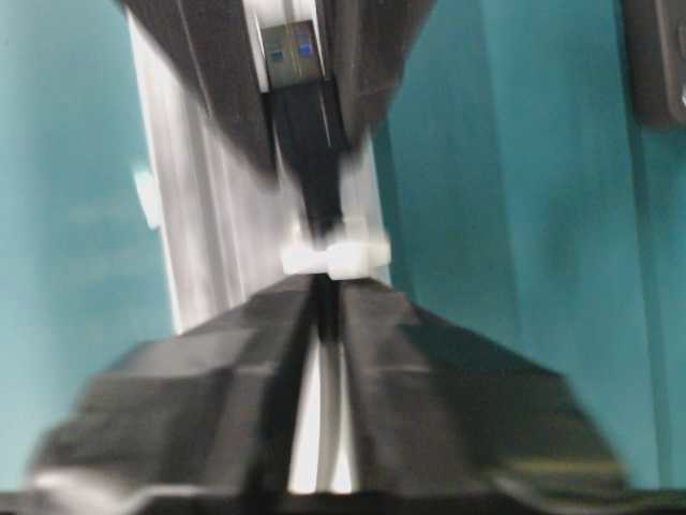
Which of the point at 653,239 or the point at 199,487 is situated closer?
the point at 199,487

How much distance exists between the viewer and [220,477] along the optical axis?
80 mm

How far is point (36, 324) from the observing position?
0.678 ft

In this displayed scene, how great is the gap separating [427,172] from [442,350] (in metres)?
0.12

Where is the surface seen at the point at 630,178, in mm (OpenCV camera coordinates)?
(93, -28, 220)

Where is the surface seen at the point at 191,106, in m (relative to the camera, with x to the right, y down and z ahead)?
(-0.038, -0.042, 0.182)

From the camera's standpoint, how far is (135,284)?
20.8 centimetres

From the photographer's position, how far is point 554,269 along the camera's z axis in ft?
0.72

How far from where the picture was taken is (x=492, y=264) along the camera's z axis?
218 mm

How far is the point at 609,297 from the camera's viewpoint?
0.22 metres

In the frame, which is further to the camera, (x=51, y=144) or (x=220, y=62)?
(x=51, y=144)

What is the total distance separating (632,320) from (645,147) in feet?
0.18

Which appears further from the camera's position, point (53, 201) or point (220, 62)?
point (53, 201)

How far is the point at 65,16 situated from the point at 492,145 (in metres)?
0.13

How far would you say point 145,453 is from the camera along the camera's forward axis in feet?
0.26

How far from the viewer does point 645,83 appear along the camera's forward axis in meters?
0.21

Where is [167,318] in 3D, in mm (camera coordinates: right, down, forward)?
(-51, 15, 210)

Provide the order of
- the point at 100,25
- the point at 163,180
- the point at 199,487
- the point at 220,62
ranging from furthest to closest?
the point at 100,25 → the point at 163,180 → the point at 220,62 → the point at 199,487

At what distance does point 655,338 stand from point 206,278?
0.472 ft

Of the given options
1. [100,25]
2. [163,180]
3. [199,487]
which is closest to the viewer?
[199,487]

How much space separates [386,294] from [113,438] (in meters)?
0.06

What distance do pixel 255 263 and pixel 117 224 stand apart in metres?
0.05

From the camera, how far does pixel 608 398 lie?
0.22 metres
